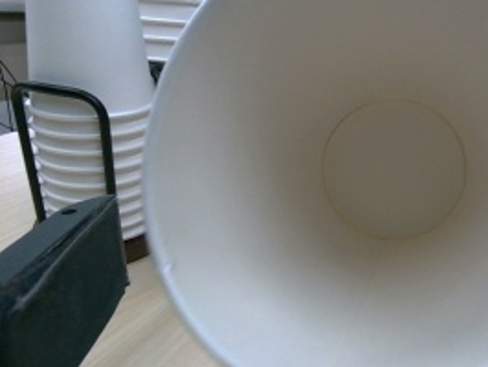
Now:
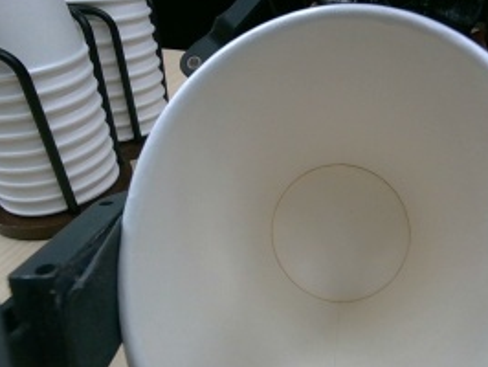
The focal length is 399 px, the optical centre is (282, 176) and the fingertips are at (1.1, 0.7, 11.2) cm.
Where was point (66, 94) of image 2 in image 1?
[135, 138]
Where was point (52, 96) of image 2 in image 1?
[123, 139]
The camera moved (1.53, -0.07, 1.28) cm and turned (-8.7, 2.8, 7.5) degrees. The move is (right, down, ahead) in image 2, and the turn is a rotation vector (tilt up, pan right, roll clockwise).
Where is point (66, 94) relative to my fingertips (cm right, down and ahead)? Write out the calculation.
In image 1: (135, 138)
Lens distortion: small
Corrected for the turn = (135, 138) rotated by (8.7, -2.8, -7.5) degrees = (101, 96)
Disparity in x = 101 - 66 = 35 px
Pixels from centre = 101 - 282 = -181 px
Depth = (focal length * move right - pixels from centre * move ahead) / disparity = (399 * 1.53 - (-181) * 1.28) / 35 = (610.47 - (-231.68)) / 35 = 842.15 / 35 = 24.1 cm
Right of the camera = (x - centre x) * depth / focal length = (66 - 282) * 24.1 / 399 = -13.0 cm
Down from the camera = (y - centre y) * depth / focal length = (94 - 176) * 24.1 / 399 = -5.0 cm
Offset = (right, down, depth) - fingertips = (-13.0, -5.0, 24.1) - (1.1, 0.7, 11.2) = (-14.1, -5.7, 12.9) cm
Would closing now pinch that exact spot? no
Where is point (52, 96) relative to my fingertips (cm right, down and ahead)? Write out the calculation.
In image 1: (123, 139)
Lens distortion: small
Corrected for the turn = (123, 139) rotated by (8.7, -2.8, -7.5) degrees = (88, 99)
Disparity in x = 88 - 52 = 36 px
Pixels from centre = 88 - 282 = -194 px
Depth = (focal length * move right - pixels from centre * move ahead) / disparity = (399 * 1.53 - (-194) * 1.28) / 36 = (610.47 - (-248.32)) / 36 = 858.79 / 36 = 23.9 cm
Right of the camera: about -14.0 cm
Down from the camera: about -4.8 cm
Offset = (right, down, depth) - fingertips = (-14.0, -4.8, 23.9) - (1.1, 0.7, 11.2) = (-15.1, -5.5, 12.7) cm
Would closing now pinch that exact spot? no
